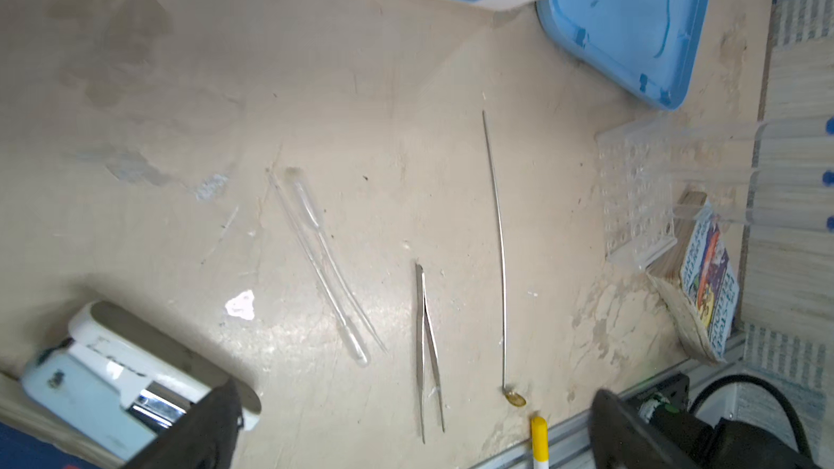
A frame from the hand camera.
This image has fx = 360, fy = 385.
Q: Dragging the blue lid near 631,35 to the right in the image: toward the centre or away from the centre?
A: Away from the centre.
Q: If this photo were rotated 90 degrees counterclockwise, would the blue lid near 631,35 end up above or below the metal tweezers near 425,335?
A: Above.
